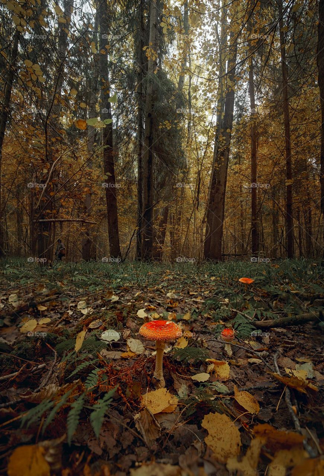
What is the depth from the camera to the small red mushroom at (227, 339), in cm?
61.6
